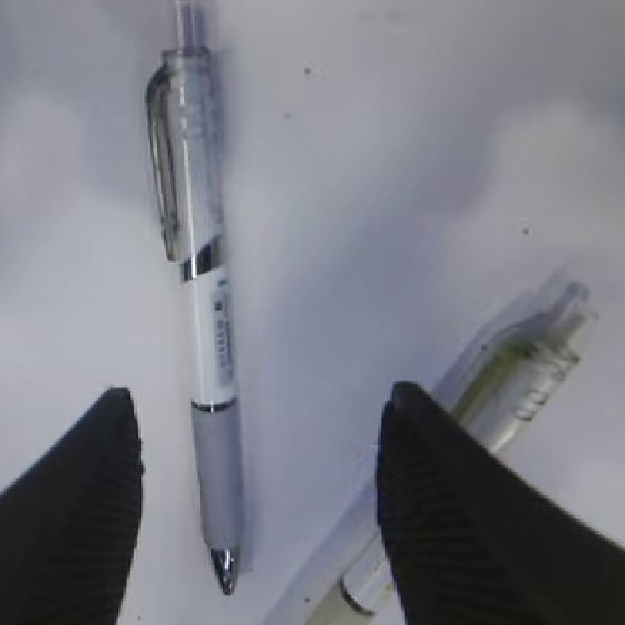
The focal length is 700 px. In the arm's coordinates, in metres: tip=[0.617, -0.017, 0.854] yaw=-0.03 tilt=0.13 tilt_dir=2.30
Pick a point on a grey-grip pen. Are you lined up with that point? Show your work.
Grey-grip pen: pixel (203, 314)
Spot straight below the gripper: (269, 284)
Error right in the image ≈ -0.016 m
Error up in the image ≈ -0.004 m
Image right, in the arm's axes = (cos(yaw), sin(yaw)) = (cos(-0.03), sin(-0.03)) = (1.000, -0.030)
Image up, in the arm's axes = (-sin(yaw), cos(yaw)) = (0.030, 1.000)
Move = error right * image right + error up * image up = -0.016 * (1.000, -0.030) + (-0.004) * (0.030, 1.000) = (-0.016, -0.004) m
Goal = tip + move = (0.617, -0.017) + (-0.016, -0.004) = (0.601, -0.021) m
Length of the move = sqrt((-0.016)^2 + (-0.004)^2) = 0.016 m
Lined up (within 0.02 m)? 0.016 < 0.02, so yes
